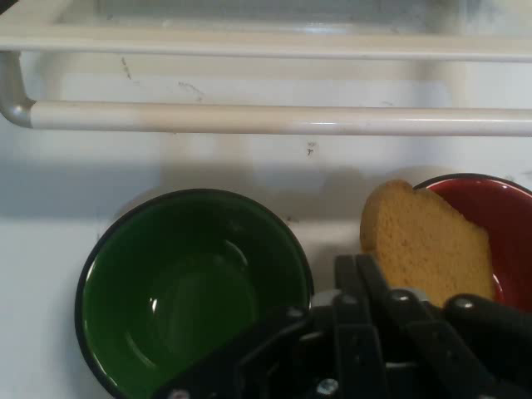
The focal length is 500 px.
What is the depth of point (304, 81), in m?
0.486
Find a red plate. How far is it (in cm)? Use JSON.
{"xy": [490, 208], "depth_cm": 38.7}
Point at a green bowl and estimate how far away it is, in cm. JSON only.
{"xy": [192, 290], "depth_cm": 38.7}
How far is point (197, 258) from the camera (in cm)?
39.6
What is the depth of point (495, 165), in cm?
45.2
